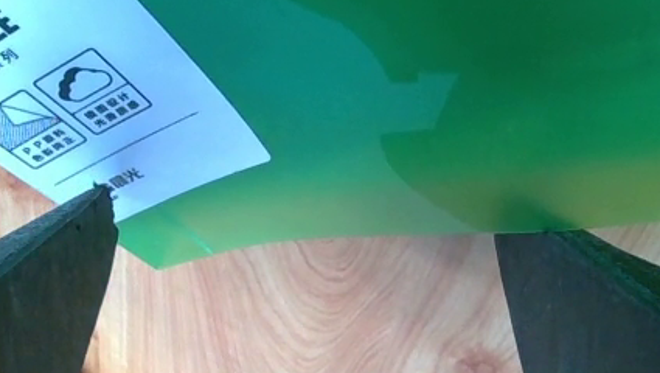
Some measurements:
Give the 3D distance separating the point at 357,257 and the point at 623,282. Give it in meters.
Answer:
0.093 m
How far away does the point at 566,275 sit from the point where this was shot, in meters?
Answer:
0.113 m
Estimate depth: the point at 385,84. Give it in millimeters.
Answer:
111 mm
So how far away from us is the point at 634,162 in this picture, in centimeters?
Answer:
11.1 cm
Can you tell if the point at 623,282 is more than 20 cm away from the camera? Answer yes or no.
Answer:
No
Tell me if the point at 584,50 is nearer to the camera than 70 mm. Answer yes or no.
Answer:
No
